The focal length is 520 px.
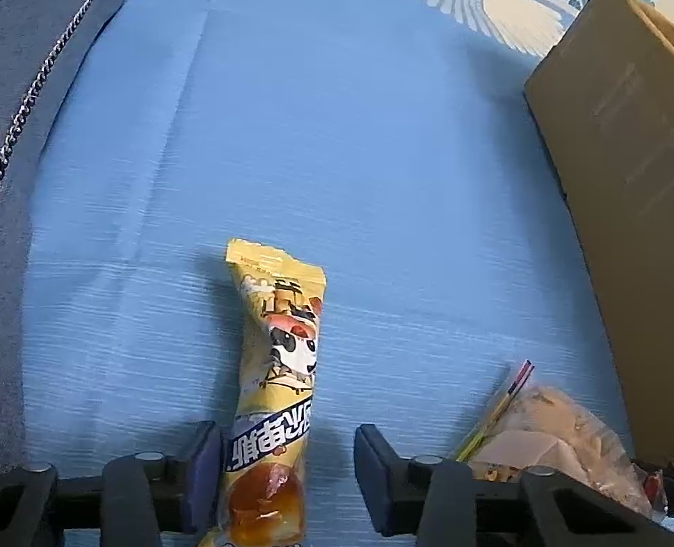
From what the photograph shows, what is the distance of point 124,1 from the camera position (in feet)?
1.011

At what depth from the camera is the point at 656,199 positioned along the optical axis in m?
0.256

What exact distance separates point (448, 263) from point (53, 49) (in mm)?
218

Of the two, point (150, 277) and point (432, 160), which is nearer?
point (150, 277)

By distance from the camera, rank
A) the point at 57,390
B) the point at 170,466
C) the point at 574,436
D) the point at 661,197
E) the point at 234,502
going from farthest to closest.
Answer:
the point at 661,197
the point at 574,436
the point at 57,390
the point at 234,502
the point at 170,466

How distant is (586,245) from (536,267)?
0.057m

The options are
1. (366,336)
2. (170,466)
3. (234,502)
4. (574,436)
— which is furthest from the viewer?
(366,336)

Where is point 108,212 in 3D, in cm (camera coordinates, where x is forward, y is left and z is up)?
(20.5, 9.7, 2.7)

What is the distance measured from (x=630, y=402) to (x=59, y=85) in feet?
1.132

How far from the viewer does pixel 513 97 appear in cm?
39.8

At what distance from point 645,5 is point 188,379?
42.5cm

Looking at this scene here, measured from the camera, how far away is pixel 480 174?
1.032ft

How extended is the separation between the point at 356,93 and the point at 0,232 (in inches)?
9.00

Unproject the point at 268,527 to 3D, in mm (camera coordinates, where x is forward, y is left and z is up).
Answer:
(130, 18, -70)

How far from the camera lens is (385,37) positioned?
0.376 metres

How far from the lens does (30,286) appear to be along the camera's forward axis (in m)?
0.173

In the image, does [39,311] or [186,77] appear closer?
[39,311]

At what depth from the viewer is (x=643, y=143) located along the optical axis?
27.1 centimetres

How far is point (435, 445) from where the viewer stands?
196 mm

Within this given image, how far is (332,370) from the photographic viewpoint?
0.654ft

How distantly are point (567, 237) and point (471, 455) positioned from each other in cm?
18.8

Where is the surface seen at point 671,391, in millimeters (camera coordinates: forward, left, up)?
(225, -177, -58)

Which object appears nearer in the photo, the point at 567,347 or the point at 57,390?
the point at 57,390
